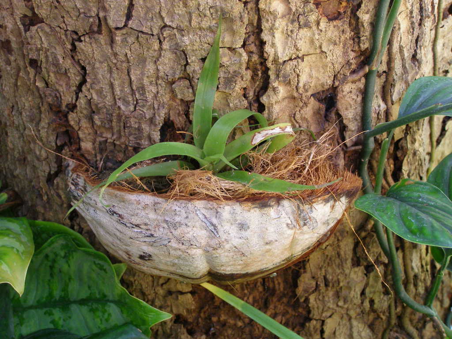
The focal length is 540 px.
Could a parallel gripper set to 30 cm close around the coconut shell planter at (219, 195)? yes
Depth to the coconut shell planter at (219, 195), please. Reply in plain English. Its depth is about 44.5 cm.
